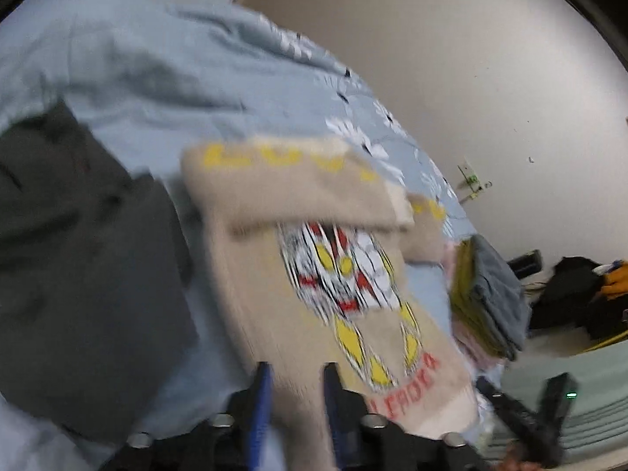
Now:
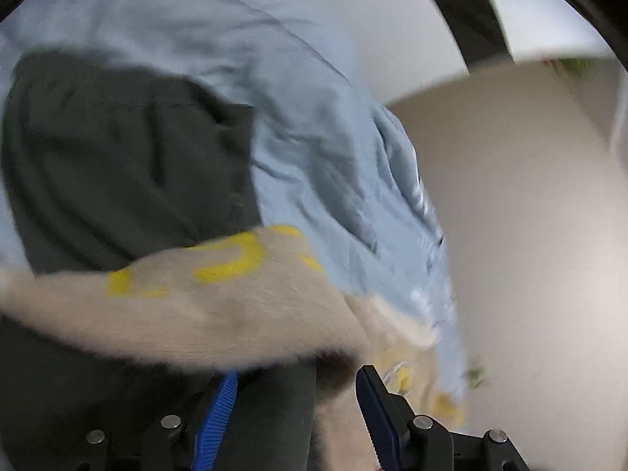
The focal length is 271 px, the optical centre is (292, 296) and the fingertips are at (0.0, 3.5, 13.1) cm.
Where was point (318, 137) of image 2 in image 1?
[123, 71]
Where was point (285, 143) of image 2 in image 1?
[103, 93]
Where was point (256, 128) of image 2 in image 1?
[69, 105]
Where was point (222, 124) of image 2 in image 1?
[43, 126]
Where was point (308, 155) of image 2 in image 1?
[129, 84]
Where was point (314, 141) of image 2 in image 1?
[123, 75]
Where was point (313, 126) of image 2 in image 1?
[113, 68]
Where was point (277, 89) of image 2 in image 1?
[69, 71]
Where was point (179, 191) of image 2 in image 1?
[33, 182]
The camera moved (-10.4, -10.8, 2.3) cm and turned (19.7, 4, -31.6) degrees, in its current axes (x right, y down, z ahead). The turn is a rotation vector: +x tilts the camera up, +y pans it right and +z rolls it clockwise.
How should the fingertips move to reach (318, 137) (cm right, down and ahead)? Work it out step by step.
Match in image 1: (123, 71)
Lens distortion: too large to triangulate
Depth by eye ≈ 27.3 cm
Right of the camera ≈ 2.9 cm
Down from the camera ≈ -18.4 cm
Offset = (right, down, depth) − fingertips = (2.9, -18.4, 27.3) − (0.0, 3.5, 13.1) = (2.9, -21.9, 14.2) cm
Between the fingers? no
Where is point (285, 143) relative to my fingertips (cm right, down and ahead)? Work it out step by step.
Match in image 1: (103, 93)
Lens distortion: too large to triangulate
Depth by eye ≈ 27.4 cm
Right of the camera ≈ -0.8 cm
Down from the camera ≈ -17.5 cm
Offset = (right, down, depth) − fingertips = (-0.8, -17.5, 27.4) − (0.0, 3.5, 13.1) = (-0.8, -21.0, 14.3) cm
Between the fingers? no
